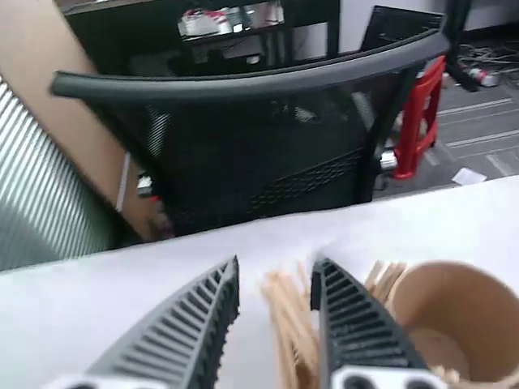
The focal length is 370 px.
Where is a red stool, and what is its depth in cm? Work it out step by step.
Location: (409, 149)
Edge pixels: (408, 177), (432, 66)
Apparent size = √((432 − 408)² + (177 − 66)²) = 114 px
Real size ≈ 42.6 cm
Depth = focal length × real size ÷ apparent size = 370 × 42.6 ÷ 114 = 138.3 cm
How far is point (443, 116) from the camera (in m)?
1.734
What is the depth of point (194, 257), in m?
0.458
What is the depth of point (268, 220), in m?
0.486
